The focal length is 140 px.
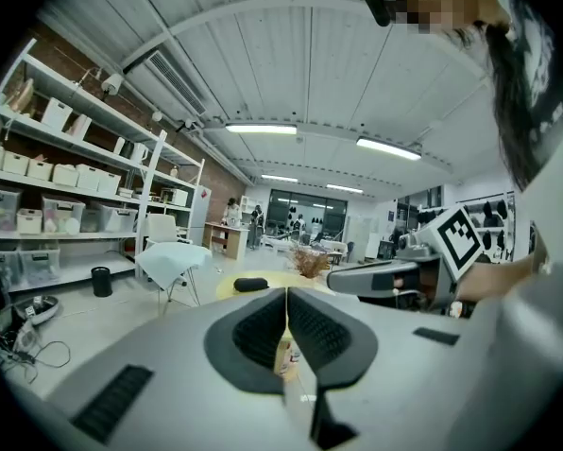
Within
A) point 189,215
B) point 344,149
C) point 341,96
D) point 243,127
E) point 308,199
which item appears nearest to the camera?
point 341,96

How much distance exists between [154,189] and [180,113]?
4.462 feet

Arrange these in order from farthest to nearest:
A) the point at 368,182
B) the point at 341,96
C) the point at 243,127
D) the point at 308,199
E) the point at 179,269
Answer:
1. the point at 308,199
2. the point at 368,182
3. the point at 243,127
4. the point at 341,96
5. the point at 179,269

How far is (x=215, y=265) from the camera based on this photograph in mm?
2672

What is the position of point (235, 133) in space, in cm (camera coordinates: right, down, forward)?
(-103.8, -204.3, 275.9)

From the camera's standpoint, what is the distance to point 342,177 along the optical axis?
3.925m

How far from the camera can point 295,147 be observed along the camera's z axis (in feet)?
10.110

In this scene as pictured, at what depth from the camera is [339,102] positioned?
1.536m

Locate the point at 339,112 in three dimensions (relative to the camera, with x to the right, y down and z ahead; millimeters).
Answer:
(888, -1739, 1719)

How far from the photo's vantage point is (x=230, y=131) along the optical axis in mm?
2702

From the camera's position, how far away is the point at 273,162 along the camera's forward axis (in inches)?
160.48

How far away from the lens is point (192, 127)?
2.066m

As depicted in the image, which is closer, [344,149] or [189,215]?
[189,215]

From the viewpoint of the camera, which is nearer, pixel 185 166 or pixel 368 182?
pixel 185 166

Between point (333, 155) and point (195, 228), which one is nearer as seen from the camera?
point (195, 228)

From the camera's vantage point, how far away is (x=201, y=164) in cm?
231.6

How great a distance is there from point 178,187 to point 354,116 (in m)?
3.292

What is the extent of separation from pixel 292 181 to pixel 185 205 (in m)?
3.277

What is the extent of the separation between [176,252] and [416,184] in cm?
557.7

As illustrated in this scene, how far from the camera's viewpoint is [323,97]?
152.9 centimetres

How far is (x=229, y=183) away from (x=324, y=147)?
10.924 feet

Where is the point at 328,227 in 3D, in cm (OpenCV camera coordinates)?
(159.1, 7.1, 470.2)

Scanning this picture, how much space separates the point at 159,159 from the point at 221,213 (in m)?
2.716
